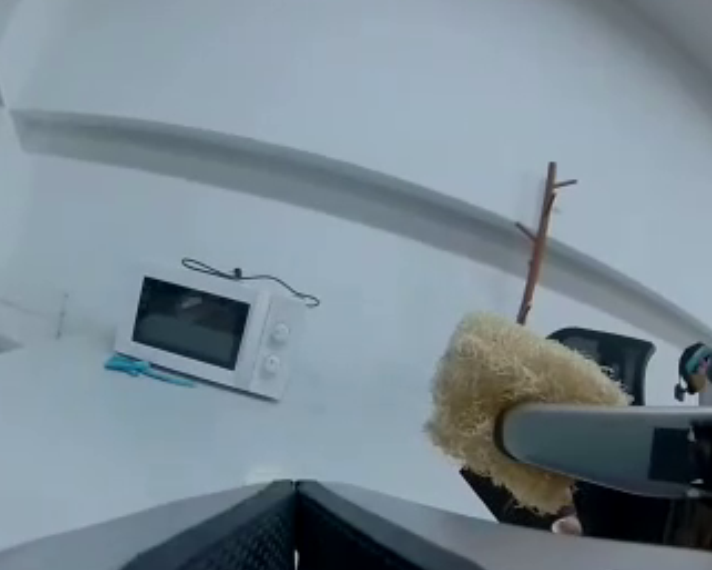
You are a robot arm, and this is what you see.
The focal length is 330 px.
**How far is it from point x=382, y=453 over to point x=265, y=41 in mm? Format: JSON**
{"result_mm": 1334}

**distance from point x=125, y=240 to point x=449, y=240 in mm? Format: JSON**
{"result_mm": 1230}

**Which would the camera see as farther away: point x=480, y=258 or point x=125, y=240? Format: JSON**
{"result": "point x=480, y=258"}

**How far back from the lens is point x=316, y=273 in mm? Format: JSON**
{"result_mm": 1196}

